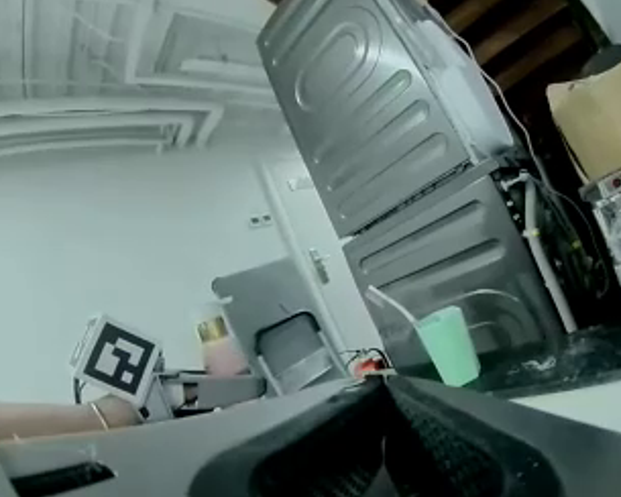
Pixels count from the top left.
The range from the camera to the green cup located at (446, 343) is 0.358 m.
Pixel (167, 229) is farther from the camera than pixel (487, 196) by 1.605 m.
The z-distance from the camera to pixel (326, 379) is 2.125 m.
